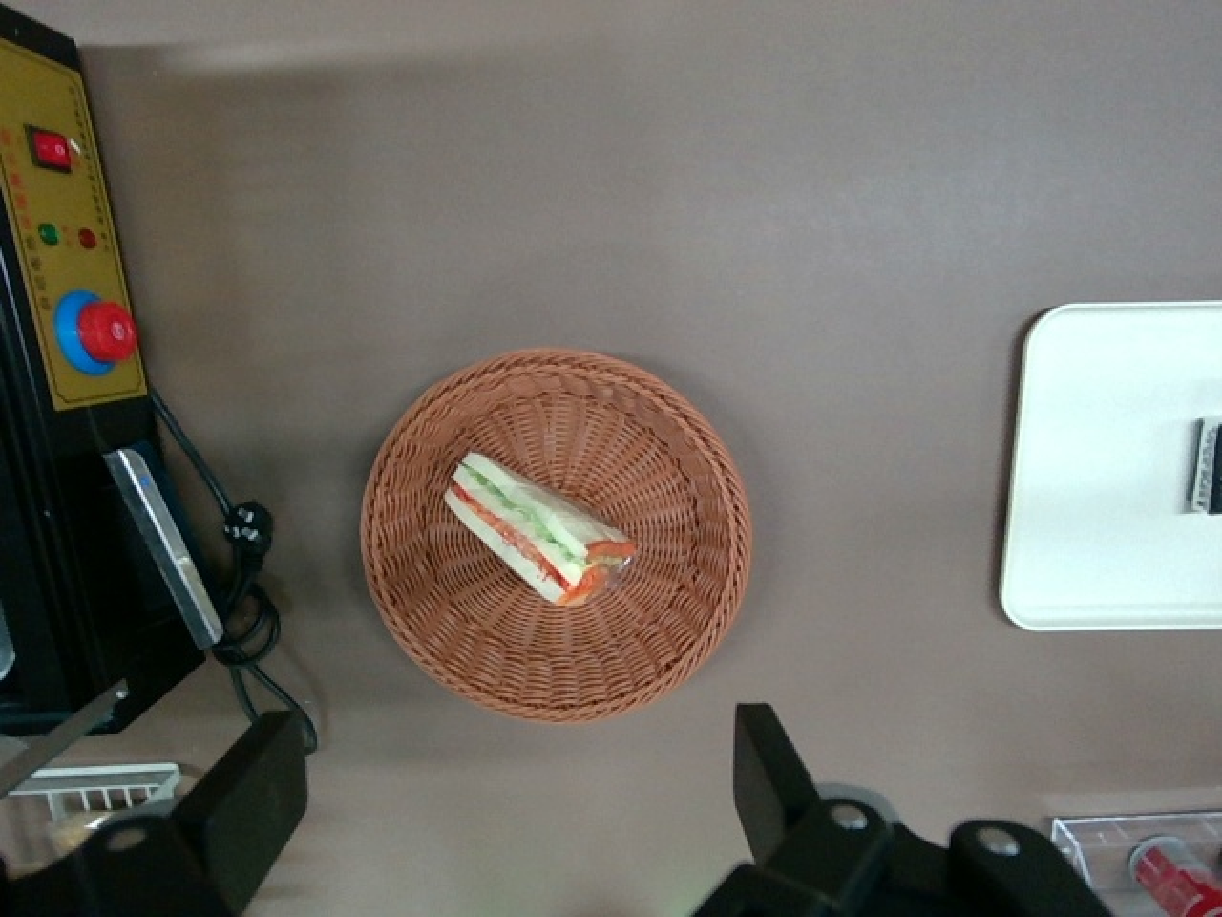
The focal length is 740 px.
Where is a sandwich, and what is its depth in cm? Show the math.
Location: (537, 528)
Opposite edges: (510, 568), (553, 496)
Size in pixels = √((553 - 510)² + (568 - 496)²) = 84 px
Actual size ≈ 5.9 cm
Depth = focal length × actual size / size in pixels = 740 × 5.9 / 84 = 52.0 cm
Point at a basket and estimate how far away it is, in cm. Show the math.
Location: (669, 430)
Opposite edges: (359, 535), (751, 535)
Size in pixels = 751 - 359 = 392 px
Actual size ≈ 29.3 cm
Depth = focal length × actual size / size in pixels = 740 × 29.3 / 392 = 55.3 cm
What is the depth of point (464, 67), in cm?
54.0
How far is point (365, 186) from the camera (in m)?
0.559
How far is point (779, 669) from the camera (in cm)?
63.9
